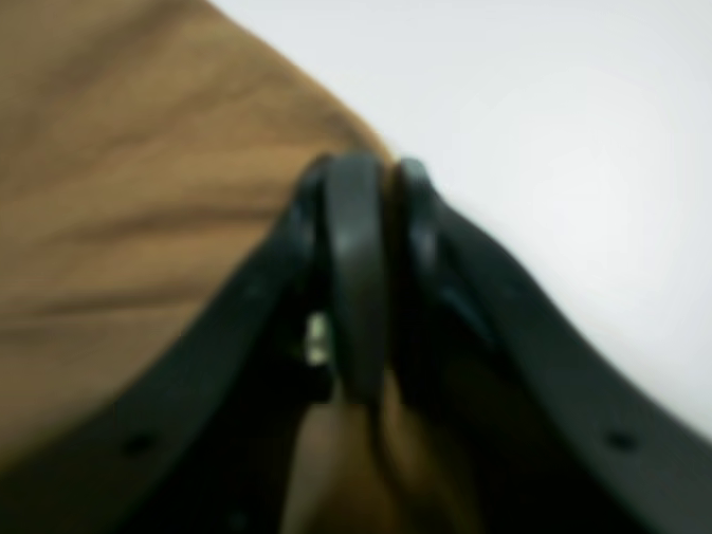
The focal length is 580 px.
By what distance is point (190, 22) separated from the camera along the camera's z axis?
0.124 m

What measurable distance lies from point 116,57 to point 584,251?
0.105 meters

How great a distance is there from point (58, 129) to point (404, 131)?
3.01 inches

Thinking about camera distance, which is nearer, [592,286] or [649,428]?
[649,428]

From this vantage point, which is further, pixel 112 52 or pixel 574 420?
pixel 112 52

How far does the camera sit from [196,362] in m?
0.074

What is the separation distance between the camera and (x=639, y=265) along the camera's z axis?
0.102m

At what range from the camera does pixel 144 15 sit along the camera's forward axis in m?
0.125

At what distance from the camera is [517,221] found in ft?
0.347

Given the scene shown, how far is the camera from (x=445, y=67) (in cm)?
11.1

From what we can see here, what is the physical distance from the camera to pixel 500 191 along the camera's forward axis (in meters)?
0.107

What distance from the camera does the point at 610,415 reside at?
6.0 centimetres

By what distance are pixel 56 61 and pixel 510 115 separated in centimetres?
9.7

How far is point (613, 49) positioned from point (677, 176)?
0.089 ft

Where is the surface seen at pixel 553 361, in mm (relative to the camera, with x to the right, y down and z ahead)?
(24, 11, 68)

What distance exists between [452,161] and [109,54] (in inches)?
3.08

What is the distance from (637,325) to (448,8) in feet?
0.230

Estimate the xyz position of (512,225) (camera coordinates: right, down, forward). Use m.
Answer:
(0.029, -0.008, 0.106)

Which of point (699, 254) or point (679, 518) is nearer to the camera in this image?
point (679, 518)

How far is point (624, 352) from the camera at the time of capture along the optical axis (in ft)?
0.333

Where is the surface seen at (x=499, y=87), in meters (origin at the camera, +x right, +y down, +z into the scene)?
(0.028, -0.035, 0.109)
